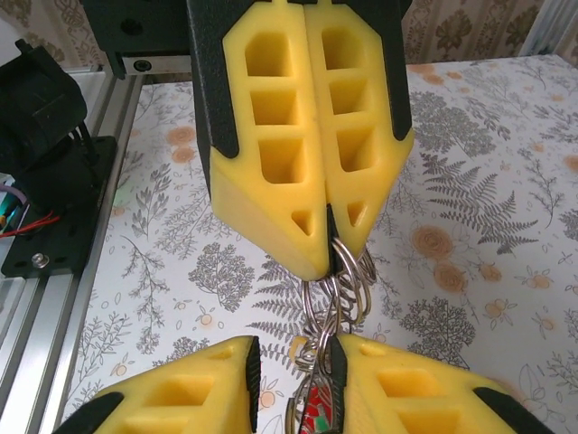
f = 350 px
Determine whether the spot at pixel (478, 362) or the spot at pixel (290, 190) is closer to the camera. The spot at pixel (290, 190)
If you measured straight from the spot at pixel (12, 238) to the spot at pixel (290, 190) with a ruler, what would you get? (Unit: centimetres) 39.5 cm
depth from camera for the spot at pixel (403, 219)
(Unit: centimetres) 36.4 cm
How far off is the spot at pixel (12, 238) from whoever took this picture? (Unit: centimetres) 35.4 cm
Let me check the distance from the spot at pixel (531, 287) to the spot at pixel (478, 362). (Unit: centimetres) 9.5 cm
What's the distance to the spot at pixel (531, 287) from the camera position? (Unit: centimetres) 31.1 cm
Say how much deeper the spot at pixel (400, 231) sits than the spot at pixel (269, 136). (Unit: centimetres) 27.5 cm
